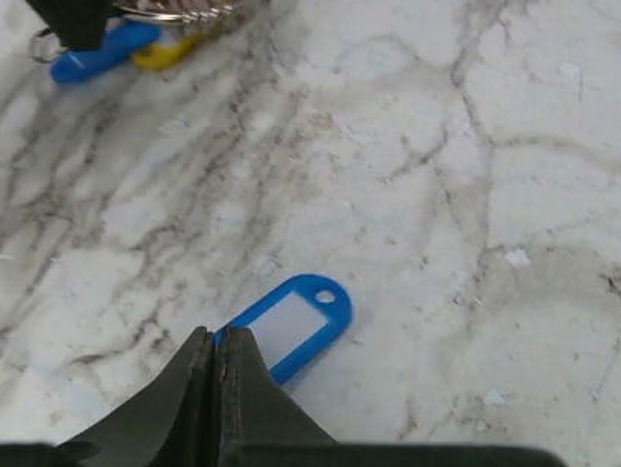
Q1. Tell me which of the surface at column 334, row 2 and the surface at column 416, row 108 sits nearer to the lens. Reply in plain English.
A1. Should be the surface at column 416, row 108.

Q2. Could you estimate how far the surface at column 272, row 20 is from the camera? Reply in plain English.
A2. The camera is 24.1 cm from the surface at column 272, row 20.

Q3. Say how far the surface at column 519, row 212 is from the surface at column 29, row 303. Reply in plain English.
A3. Just about 15.2 cm.

Q4. At what distance from the camera does the surface at column 519, row 212 appear? Reply in plain English.
A4. I'd estimate 18.7 cm.

Q5. What is the depth value of the surface at column 573, row 189? Reply in plain English.
A5. It's 19.1 cm away.

Q6. Range to the surface at column 612, row 343? Reply in plain English.
A6. Somewhere near 16.3 cm.

Q7. How far away does the surface at column 29, row 303 sit from the point where this was shot? Reply in plain English.
A7. Its depth is about 17.3 cm.

